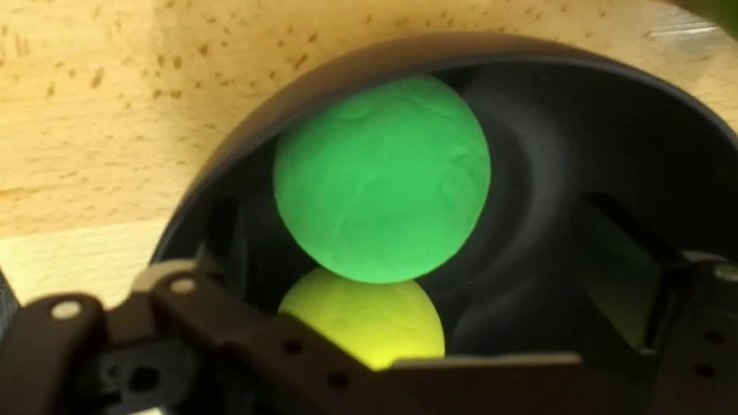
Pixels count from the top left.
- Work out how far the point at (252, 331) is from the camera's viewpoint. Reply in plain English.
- Somewhere near 0.092 m.
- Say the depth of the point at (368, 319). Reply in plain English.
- It's about 0.180 m away.
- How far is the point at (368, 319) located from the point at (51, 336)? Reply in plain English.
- About 0.100 m, straight-line.
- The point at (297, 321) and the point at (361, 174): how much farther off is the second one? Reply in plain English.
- by 0.044 m
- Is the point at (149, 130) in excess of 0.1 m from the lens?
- Yes
